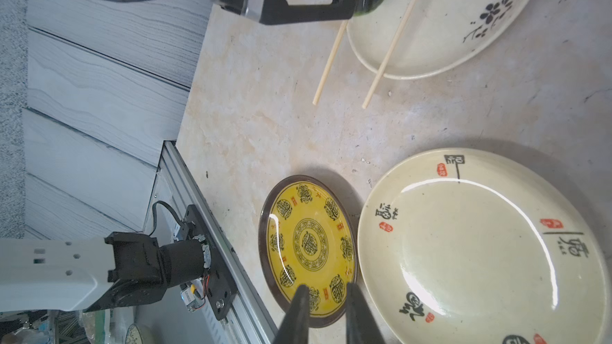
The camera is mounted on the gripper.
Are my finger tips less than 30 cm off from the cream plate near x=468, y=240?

Yes.

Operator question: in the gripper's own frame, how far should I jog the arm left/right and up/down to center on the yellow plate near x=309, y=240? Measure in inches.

left: 1 / down: 4

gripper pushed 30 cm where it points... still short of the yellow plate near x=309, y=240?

No.

